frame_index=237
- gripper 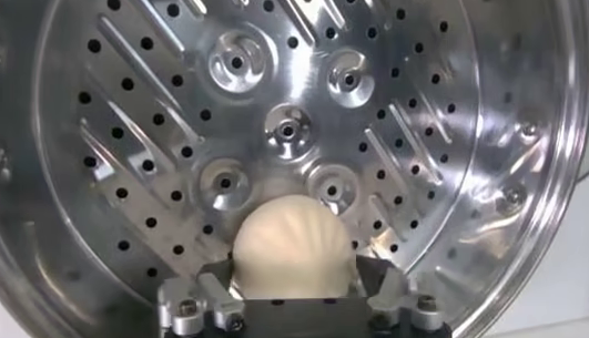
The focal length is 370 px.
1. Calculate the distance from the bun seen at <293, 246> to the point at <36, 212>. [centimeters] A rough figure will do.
14
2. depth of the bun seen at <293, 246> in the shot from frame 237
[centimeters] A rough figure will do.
22
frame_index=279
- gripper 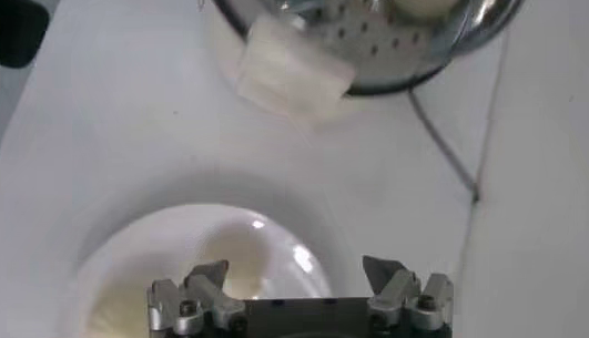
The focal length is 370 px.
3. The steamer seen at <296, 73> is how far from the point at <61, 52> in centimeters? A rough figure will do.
31
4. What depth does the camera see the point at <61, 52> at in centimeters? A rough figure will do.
42
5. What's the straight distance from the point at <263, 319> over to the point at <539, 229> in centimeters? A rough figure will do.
55
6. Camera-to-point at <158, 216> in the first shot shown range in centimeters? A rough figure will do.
22
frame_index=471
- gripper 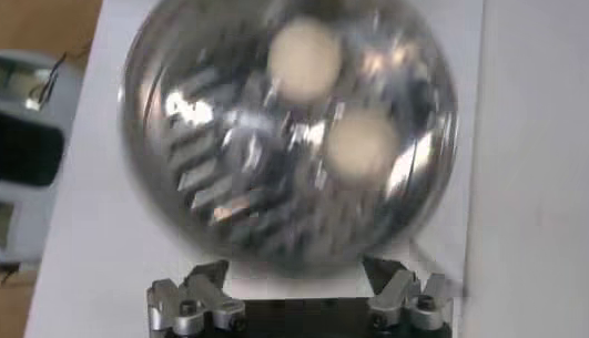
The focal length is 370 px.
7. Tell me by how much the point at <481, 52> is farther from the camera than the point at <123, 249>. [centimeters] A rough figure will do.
12
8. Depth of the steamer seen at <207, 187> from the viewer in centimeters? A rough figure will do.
37
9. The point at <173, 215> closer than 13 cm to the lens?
No
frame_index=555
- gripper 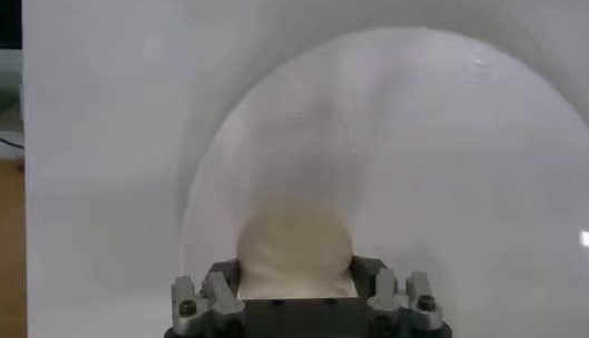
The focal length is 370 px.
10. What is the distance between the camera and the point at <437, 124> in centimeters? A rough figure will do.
28
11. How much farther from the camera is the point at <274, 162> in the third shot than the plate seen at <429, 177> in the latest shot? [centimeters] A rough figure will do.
10
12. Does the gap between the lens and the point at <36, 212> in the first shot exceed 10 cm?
Yes
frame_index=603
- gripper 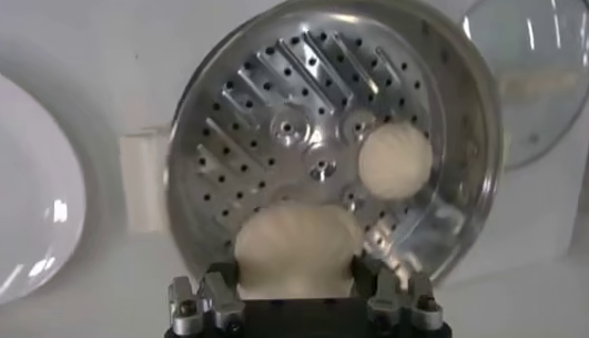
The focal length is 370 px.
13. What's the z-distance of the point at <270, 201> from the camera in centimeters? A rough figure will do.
37
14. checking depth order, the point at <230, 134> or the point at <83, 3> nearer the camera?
point at <230, 134>
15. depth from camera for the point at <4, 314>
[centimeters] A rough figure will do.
48
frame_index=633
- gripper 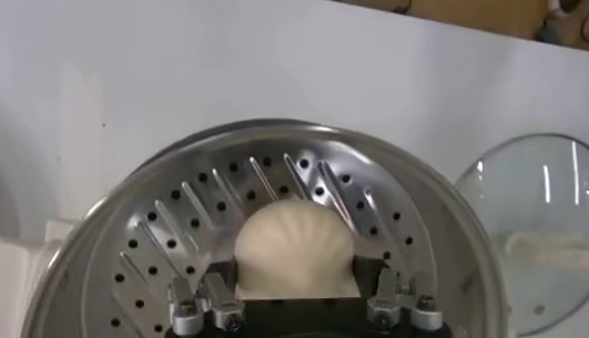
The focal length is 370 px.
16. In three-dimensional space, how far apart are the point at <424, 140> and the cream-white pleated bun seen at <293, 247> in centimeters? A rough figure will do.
30
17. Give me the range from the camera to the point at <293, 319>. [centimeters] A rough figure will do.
15
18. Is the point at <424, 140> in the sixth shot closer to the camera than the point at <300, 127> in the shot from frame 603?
No
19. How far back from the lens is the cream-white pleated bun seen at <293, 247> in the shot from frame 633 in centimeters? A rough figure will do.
22
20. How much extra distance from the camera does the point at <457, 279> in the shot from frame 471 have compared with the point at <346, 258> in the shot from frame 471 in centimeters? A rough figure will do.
17
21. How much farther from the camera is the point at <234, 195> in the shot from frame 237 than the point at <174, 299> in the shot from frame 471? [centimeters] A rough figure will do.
8
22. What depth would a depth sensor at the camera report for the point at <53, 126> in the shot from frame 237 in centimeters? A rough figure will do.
19
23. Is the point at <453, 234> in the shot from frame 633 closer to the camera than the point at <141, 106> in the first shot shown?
No
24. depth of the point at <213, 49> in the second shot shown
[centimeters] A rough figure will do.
46
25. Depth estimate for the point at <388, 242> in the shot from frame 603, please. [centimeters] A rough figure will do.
41
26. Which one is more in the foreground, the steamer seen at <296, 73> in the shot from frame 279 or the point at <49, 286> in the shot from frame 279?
steamer seen at <296, 73> in the shot from frame 279
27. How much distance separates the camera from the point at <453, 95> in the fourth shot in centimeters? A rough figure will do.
28
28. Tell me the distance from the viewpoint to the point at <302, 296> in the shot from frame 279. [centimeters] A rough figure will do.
44
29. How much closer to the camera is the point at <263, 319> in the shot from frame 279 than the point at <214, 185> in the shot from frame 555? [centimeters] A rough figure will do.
10
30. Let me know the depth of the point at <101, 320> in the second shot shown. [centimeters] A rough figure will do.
38
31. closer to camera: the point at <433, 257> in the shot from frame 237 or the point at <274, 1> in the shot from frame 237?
point at <274, 1> in the shot from frame 237
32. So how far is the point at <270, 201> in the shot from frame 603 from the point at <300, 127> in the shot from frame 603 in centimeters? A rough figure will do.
8
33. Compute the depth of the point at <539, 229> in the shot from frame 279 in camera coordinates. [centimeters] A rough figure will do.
54
